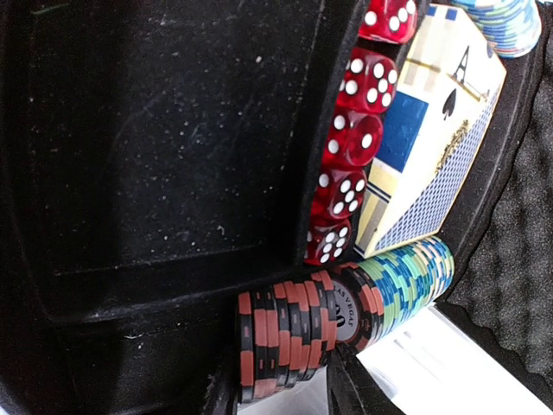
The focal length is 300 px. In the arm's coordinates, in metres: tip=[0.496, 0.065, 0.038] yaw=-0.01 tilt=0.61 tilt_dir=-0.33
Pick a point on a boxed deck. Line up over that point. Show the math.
Boxed deck: pixel (432, 147)
Spot straight below the gripper: (281, 356)
Error right in the image: about 0.063 m
Error up in the image: about 0.061 m
Image right, in the arm's axes = (cos(yaw), sin(yaw)) = (cos(-0.01), sin(-0.01)) = (1.000, -0.010)
Image up, in the arm's axes = (-sin(yaw), cos(yaw)) = (0.010, 1.000)
Move = error right * image right + error up * image up = 0.063 * (1.000, -0.010) + 0.061 * (0.010, 1.000) = (0.064, 0.060) m
Goal = tip + move = (0.496, 0.065) + (0.064, 0.060) = (0.560, 0.125) m
Length of the move = sqrt(0.064^2 + 0.060^2) = 0.088 m
Lined up before moving (within 0.02 m)? 0.088 >= 0.02, so no
